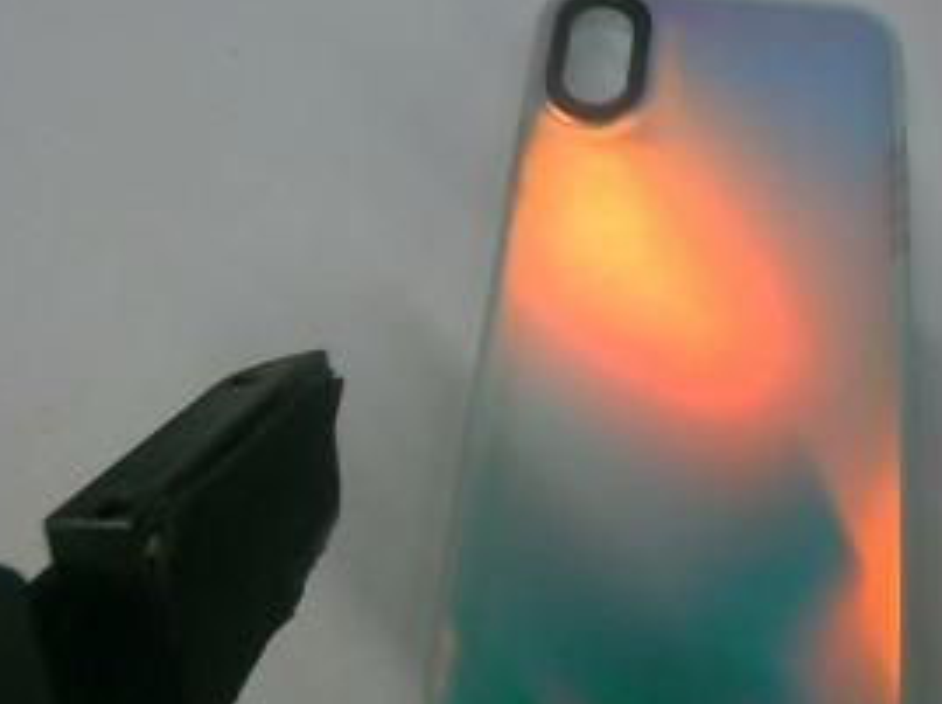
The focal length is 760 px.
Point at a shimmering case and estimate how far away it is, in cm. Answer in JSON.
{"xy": [688, 387], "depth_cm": 12.9}
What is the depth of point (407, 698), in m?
0.122
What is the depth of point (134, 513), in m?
0.059
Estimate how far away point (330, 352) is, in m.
0.140
